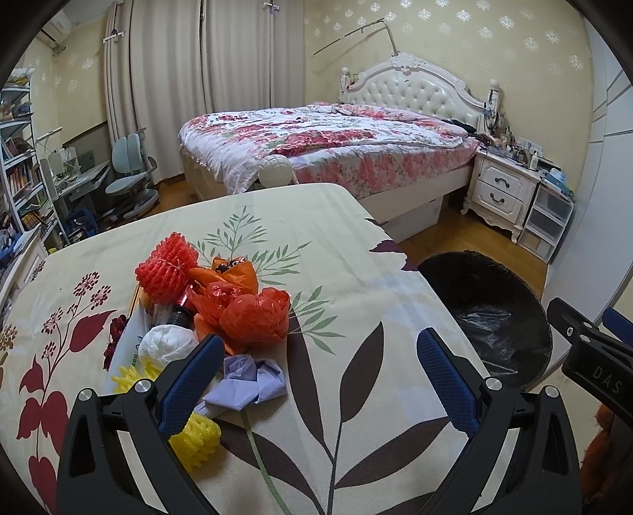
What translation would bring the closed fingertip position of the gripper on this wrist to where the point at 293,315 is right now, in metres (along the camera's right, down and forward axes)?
(-0.021, 0.009, 0.080)

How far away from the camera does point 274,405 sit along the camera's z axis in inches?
5.82

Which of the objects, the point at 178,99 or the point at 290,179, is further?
the point at 178,99

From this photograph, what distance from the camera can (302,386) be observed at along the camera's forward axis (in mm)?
160

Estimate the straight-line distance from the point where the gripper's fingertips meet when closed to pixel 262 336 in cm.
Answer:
4.6

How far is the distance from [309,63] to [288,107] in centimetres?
74.7

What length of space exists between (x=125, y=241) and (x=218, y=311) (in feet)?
1.014

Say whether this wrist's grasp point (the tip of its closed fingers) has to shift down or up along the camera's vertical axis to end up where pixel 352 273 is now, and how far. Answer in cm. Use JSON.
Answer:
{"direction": "up", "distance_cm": 2.7}

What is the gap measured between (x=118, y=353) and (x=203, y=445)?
0.326 ft

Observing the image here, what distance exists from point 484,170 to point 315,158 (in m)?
1.440

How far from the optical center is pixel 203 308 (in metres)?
0.159

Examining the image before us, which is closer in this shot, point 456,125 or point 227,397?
point 227,397

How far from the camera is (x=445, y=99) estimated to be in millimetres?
1581

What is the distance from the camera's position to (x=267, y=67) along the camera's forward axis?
2.200 metres

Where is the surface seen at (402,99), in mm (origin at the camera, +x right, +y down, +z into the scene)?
(846, -1668, 1902)

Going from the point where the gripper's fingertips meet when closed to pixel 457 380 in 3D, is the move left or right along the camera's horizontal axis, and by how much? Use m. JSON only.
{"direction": "right", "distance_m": 0.051}

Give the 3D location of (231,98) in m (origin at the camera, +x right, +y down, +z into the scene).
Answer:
(-1.007, -1.962, 2.209)

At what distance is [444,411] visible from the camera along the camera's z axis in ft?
0.462

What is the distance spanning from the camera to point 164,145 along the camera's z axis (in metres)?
2.059

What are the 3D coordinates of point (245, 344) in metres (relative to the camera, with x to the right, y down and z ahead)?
(-0.053, 0.057, 0.166)

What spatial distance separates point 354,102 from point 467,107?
1.373m

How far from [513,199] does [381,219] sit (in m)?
1.151

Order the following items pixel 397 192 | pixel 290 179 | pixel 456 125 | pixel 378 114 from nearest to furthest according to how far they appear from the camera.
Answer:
pixel 290 179
pixel 397 192
pixel 456 125
pixel 378 114

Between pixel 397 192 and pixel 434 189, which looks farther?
pixel 434 189

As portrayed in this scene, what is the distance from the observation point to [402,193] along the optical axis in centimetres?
105.6

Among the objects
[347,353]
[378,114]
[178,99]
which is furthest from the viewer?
[178,99]

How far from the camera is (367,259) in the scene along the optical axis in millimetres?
271
